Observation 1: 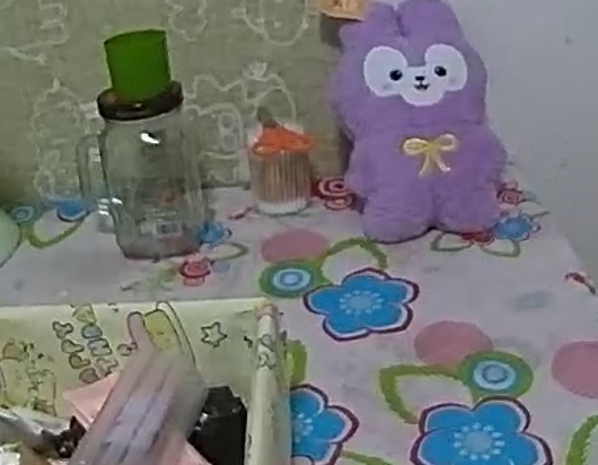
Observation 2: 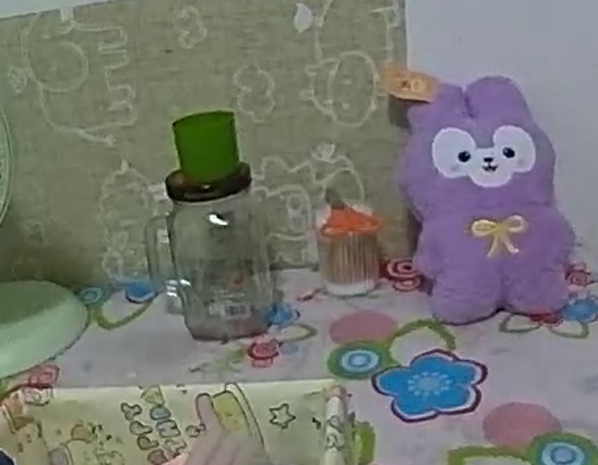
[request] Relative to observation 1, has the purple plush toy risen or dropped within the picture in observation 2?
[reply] dropped
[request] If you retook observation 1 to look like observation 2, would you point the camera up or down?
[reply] up
